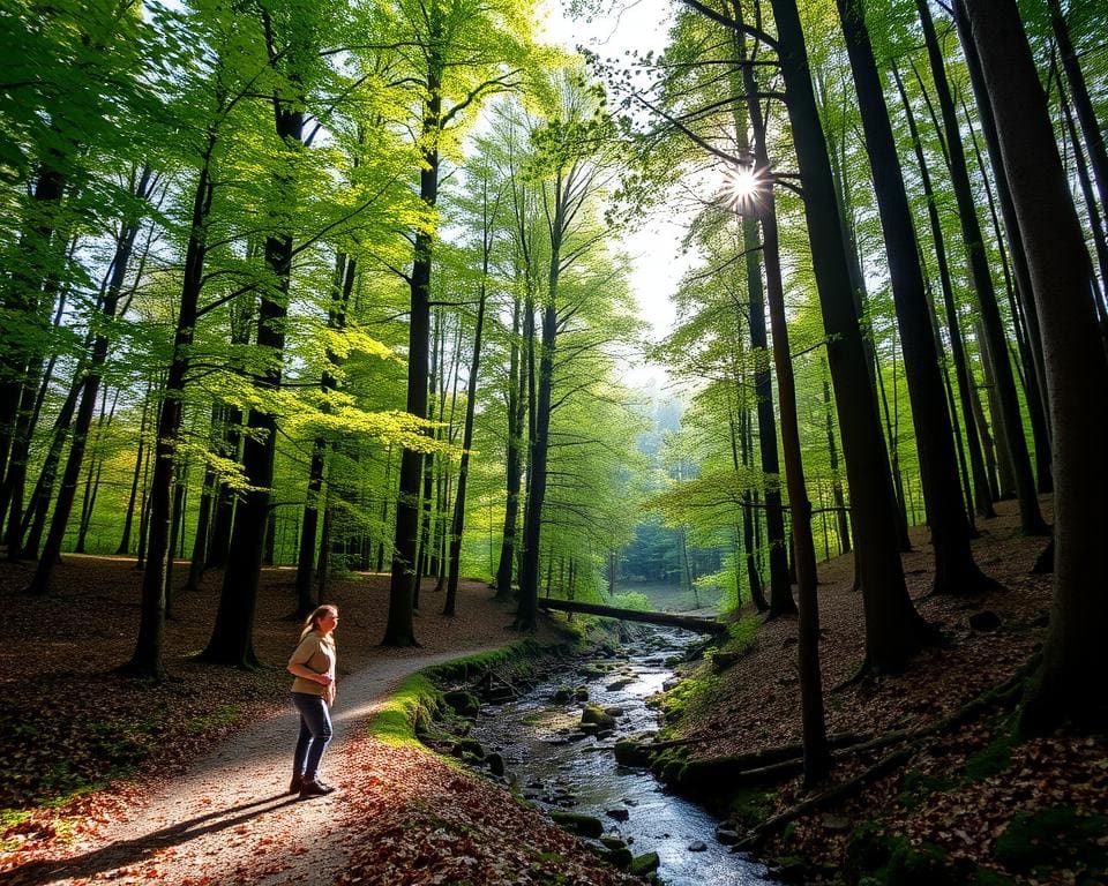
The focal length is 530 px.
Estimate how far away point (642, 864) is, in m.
5.797
